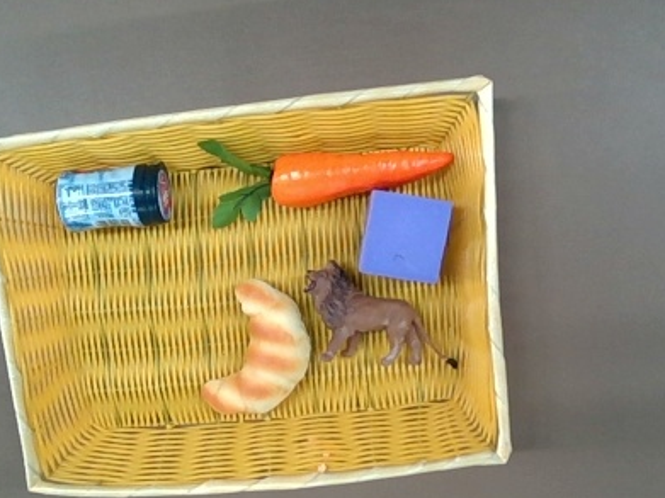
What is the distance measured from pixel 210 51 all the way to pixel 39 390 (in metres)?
0.310

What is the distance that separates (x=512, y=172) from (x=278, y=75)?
0.208 meters

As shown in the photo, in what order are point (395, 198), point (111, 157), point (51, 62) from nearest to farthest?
point (395, 198)
point (111, 157)
point (51, 62)

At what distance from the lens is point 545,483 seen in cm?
55.5

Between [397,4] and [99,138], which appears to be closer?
[99,138]

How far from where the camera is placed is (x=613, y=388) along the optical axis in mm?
547

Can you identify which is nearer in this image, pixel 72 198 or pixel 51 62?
pixel 72 198

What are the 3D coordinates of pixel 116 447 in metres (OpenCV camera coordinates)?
(-0.185, 0.170, 0.555)

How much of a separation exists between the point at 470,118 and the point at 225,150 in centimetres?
18.9

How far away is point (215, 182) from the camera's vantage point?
55.2 cm

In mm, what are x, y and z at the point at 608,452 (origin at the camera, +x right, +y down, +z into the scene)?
(239, 177, 550)

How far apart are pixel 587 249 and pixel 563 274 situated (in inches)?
1.12

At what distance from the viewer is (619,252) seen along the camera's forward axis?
0.541 m

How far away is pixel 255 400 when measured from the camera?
1.745 ft

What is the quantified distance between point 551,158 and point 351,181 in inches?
6.63

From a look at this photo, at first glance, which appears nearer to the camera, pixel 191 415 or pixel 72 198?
pixel 72 198

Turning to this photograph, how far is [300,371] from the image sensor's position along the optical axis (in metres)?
0.532

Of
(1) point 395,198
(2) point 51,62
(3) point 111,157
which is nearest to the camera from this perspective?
(1) point 395,198

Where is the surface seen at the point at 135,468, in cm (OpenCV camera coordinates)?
(-16.3, 18.1, 53.3)

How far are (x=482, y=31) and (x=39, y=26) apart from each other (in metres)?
0.361

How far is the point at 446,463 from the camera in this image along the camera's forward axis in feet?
1.611

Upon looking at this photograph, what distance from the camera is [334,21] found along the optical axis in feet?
1.791

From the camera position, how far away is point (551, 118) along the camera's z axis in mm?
539
